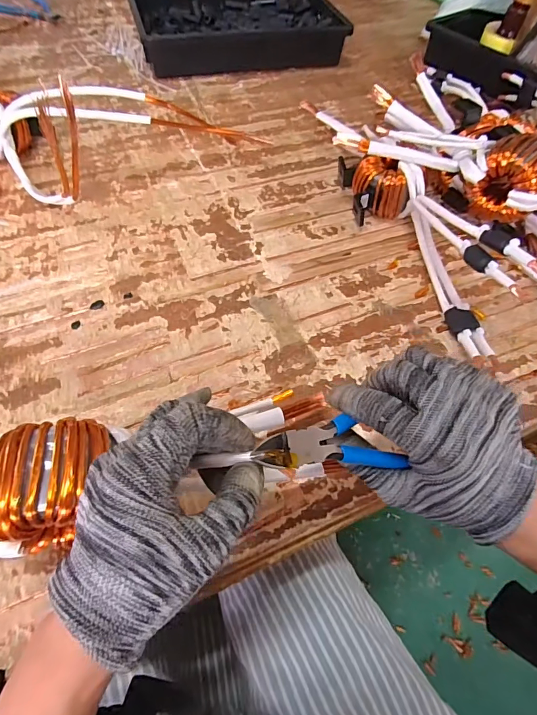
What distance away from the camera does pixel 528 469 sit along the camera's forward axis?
227 millimetres

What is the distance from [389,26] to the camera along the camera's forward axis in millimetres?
864

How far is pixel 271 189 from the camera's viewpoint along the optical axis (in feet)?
1.722

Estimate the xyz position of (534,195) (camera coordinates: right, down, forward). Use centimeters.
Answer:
(27.1, -16.6, 40.4)

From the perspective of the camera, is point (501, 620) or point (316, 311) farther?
point (316, 311)

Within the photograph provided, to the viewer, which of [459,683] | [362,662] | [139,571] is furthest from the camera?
[459,683]

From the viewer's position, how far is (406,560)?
0.942 metres

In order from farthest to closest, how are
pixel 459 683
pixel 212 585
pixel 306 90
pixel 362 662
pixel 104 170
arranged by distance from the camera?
1. pixel 459 683
2. pixel 306 90
3. pixel 104 170
4. pixel 362 662
5. pixel 212 585

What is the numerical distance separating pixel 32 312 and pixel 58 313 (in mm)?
25

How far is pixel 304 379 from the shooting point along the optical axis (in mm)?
365

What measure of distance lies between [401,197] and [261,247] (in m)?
0.175

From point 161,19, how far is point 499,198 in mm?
724

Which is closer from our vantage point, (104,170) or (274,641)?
(274,641)

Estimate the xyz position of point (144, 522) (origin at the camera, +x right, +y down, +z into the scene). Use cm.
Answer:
(-5.3, 7.1, 17.0)

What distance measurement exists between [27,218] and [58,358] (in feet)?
0.695

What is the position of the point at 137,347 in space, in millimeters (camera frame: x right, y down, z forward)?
(-124, -9, 375)

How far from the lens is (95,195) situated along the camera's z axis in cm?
49.6

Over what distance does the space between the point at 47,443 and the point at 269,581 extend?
250 mm

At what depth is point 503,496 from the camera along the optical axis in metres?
0.220

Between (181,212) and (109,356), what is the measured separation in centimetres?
21.9

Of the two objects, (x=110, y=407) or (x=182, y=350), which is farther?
(x=182, y=350)

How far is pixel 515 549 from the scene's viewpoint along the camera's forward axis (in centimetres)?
23.2

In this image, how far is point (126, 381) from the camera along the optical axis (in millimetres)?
356
